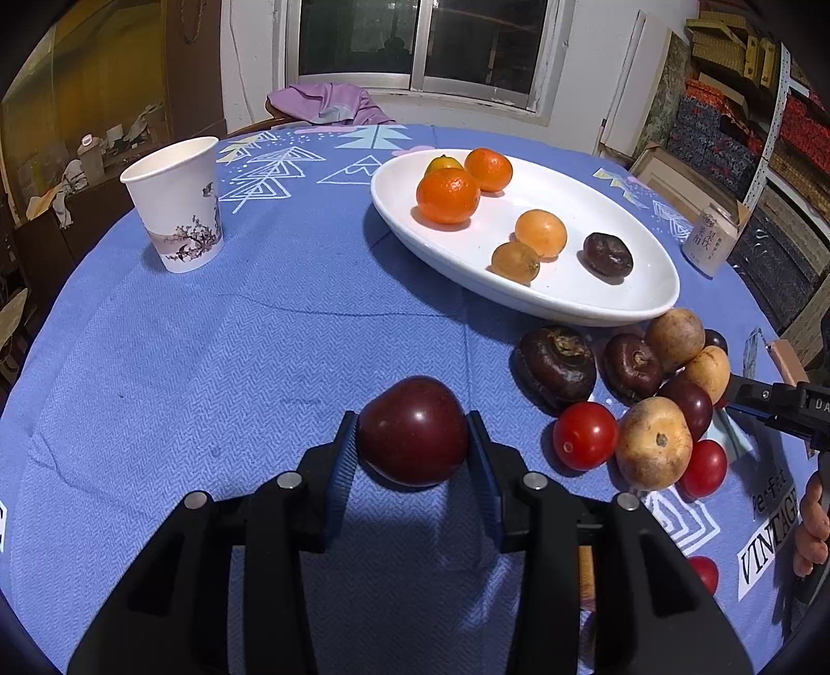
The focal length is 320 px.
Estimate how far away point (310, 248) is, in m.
0.209
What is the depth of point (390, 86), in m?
1.052
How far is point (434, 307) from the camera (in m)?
0.181
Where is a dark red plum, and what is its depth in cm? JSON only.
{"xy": [413, 431], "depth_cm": 9.7}
